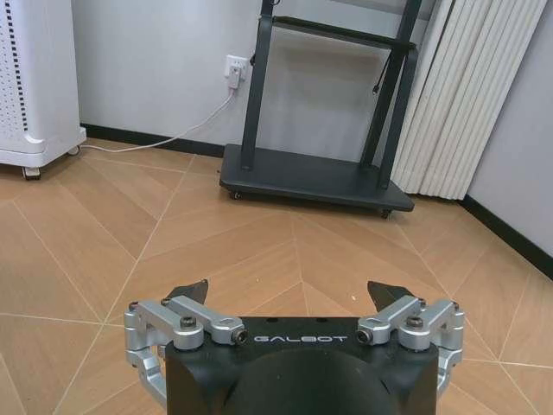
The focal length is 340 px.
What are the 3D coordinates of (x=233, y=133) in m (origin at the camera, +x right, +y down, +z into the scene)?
(-0.173, -0.339, 1.502)

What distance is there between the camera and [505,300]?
91.9 centimetres

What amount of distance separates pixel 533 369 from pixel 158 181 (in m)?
1.163

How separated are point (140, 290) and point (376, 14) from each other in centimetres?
130.3

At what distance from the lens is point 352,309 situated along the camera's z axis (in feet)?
2.550

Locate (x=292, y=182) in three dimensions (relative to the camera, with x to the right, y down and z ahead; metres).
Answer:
(0.069, -0.094, 1.183)

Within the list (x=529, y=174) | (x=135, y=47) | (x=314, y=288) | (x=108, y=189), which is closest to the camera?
(x=314, y=288)

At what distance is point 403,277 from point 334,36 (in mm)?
852

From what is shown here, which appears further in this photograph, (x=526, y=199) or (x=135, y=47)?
(x=135, y=47)

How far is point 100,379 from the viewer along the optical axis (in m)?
0.531

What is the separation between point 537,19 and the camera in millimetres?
1208

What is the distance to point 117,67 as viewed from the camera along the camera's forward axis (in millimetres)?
1366

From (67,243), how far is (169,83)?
2.787 ft

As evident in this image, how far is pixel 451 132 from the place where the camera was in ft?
4.513

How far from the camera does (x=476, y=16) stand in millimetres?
1197

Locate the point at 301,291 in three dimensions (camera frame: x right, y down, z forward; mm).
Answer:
(70, 195, 808)

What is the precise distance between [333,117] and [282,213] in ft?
1.920

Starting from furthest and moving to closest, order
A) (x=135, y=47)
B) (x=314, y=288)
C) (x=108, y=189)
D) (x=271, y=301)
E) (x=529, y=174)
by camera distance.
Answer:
(x=135, y=47), (x=529, y=174), (x=108, y=189), (x=314, y=288), (x=271, y=301)

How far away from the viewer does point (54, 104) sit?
1027mm

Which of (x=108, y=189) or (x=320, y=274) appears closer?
(x=320, y=274)

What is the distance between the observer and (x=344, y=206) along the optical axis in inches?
51.01

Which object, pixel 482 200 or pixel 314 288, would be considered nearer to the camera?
pixel 314 288

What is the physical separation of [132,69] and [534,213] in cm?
161.1
